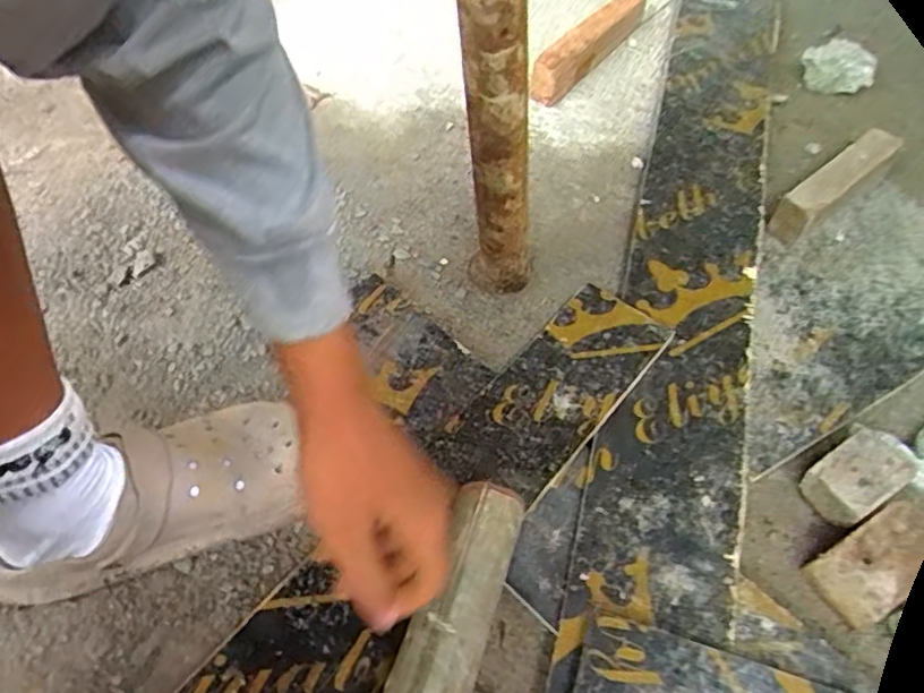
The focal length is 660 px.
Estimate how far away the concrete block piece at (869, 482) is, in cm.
51.2
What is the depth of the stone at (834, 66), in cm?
82.9
